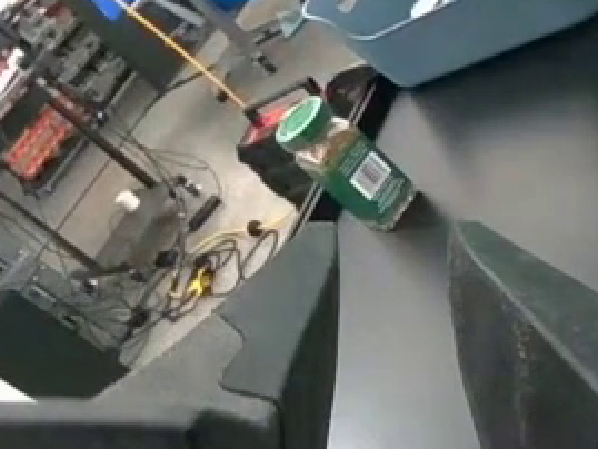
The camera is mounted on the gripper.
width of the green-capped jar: 4.7 cm
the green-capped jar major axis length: 11.5 cm
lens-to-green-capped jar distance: 51.4 cm
